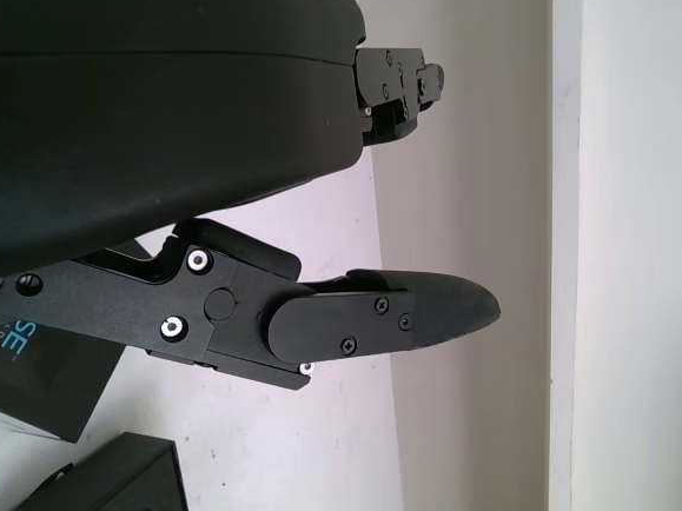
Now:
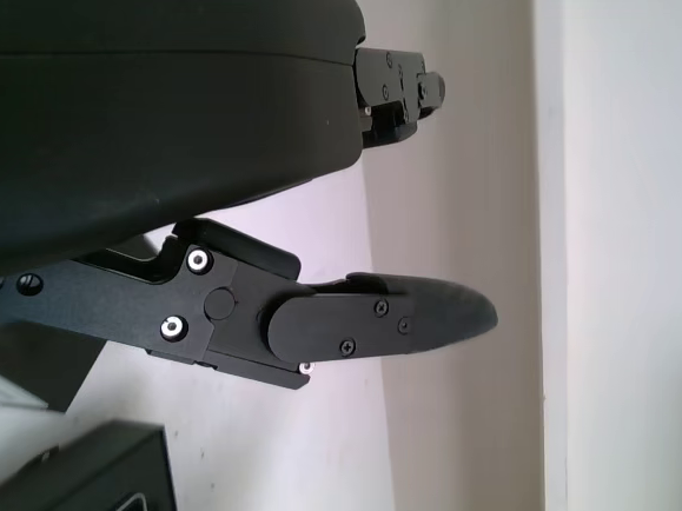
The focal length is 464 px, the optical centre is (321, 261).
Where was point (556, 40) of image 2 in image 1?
[572, 20]
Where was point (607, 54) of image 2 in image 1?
[625, 34]
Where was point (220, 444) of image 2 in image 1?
[230, 444]
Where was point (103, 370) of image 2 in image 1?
[112, 385]
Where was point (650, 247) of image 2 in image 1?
[662, 236]
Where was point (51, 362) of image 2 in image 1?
[60, 396]
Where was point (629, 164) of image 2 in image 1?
[644, 150]
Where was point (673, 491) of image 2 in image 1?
[675, 474]
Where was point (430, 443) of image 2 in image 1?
[436, 426]
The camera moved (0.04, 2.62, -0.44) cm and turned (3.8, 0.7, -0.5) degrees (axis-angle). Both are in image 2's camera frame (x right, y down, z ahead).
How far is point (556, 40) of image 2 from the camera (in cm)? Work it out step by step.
In image 1: (572, 20)
Lens distortion: small
With the camera's turn undone = (572, 20) rotated by (-3.8, -0.7, 0.5) degrees = (559, 61)
Parallax in y = 61 - 40 = 21 px
Pixels from centre = 61 - 261 = -200 px
Depth = (focal length · move down - pixels from centre · move ahead) / parallax = (464 · 2.62 - (-200) · (-0.44)) / 21 = (1215.68 - 88) / 21 = 1127.68 / 21 = 53.7 cm
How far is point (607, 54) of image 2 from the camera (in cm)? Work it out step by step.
In image 1: (625, 34)
Lens distortion: small
With the camera's turn undone = (625, 34) rotated by (-3.8, -0.7, 0.5) degrees = (610, 75)
Parallax in y = 75 - 54 = 21 px
Pixels from centre = 75 - 261 = -186 px
Depth = (focal length · move down - pixels from centre · move ahead) / parallax = (464 · 2.62 - (-186) · (-0.44)) / 21 = (1215.68 - 81.84) / 21 = 1133.84 / 21 = 54.0 cm
